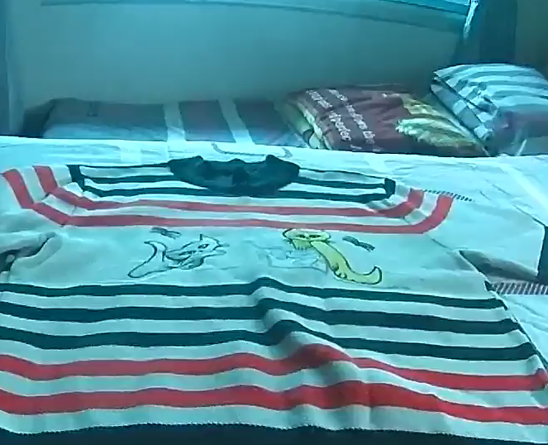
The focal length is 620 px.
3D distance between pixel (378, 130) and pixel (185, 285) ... 132 cm
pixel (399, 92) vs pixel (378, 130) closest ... Pixel (378, 130)
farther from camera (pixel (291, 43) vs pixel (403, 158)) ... Pixel (291, 43)
